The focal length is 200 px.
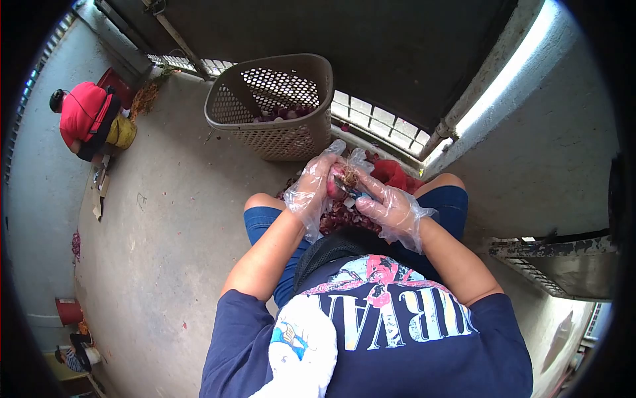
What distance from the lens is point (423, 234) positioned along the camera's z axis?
0.873 ft

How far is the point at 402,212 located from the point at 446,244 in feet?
0.301

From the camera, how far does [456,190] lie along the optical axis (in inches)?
14.55

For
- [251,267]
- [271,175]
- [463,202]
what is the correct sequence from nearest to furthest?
1. [251,267]
2. [463,202]
3. [271,175]

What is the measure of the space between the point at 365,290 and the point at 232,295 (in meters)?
0.193

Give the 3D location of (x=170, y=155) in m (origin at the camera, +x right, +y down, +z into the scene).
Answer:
(-0.947, -0.306, 1.062)

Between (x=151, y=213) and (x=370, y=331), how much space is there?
1.399 m

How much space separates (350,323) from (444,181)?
0.368 meters

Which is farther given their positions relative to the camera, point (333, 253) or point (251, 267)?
point (333, 253)

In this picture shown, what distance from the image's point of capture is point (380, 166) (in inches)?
30.36

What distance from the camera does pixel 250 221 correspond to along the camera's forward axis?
500mm

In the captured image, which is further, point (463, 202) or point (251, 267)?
point (463, 202)

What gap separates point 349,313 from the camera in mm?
203

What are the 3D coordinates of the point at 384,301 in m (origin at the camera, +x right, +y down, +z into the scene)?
(0.082, 0.117, 0.211)

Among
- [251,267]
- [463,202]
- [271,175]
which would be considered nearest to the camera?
[251,267]

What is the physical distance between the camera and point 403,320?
0.178 meters

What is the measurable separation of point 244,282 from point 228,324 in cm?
7.6

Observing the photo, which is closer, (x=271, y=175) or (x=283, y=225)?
(x=283, y=225)

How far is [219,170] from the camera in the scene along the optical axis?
98.9 centimetres

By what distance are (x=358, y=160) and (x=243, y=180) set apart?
76.6 centimetres

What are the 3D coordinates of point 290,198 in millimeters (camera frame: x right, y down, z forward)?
(-34, -5, 289)

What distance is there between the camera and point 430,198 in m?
0.403

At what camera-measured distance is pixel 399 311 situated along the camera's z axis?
191 mm
